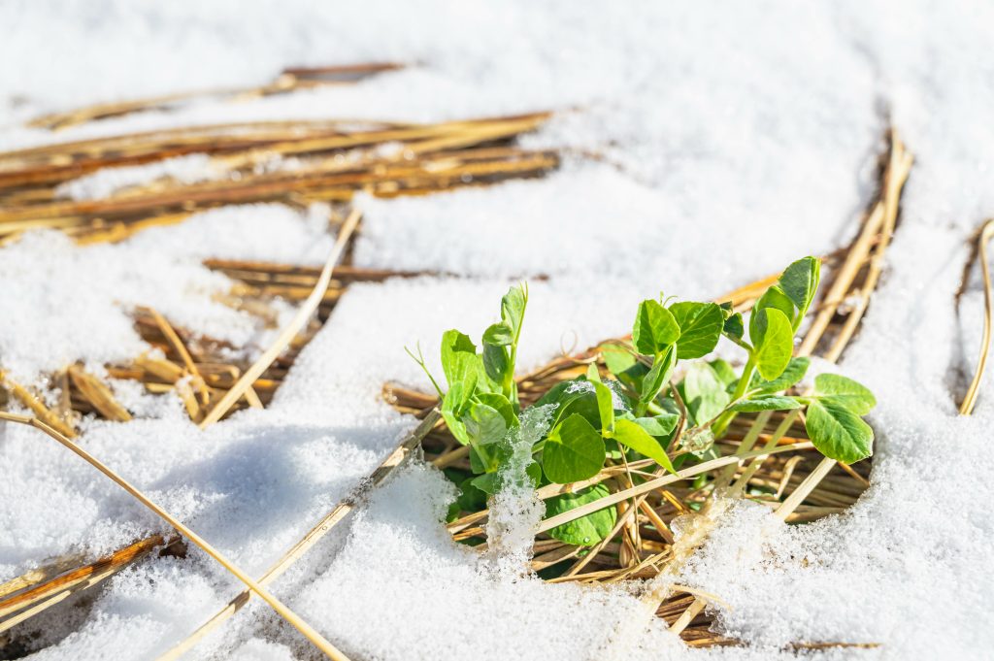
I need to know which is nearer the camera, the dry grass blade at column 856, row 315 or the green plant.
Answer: The green plant is closest.
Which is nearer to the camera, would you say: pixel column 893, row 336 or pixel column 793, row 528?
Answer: Pixel column 793, row 528, I think.
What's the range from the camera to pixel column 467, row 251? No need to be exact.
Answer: About 0.38 m.
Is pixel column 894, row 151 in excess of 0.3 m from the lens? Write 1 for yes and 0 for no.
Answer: 1
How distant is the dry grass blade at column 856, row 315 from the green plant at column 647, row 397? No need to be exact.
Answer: 0.11 m
